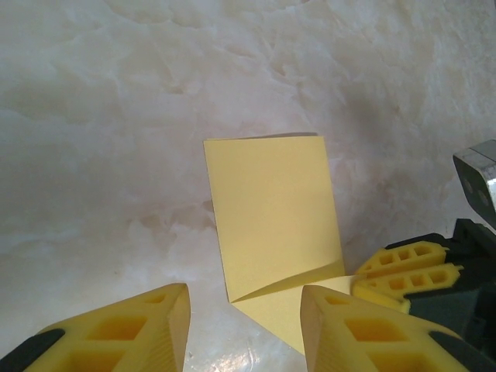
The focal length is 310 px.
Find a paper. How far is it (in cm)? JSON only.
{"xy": [271, 186], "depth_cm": 20.5}
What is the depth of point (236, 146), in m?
0.194
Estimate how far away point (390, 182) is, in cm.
28.4
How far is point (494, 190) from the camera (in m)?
0.160
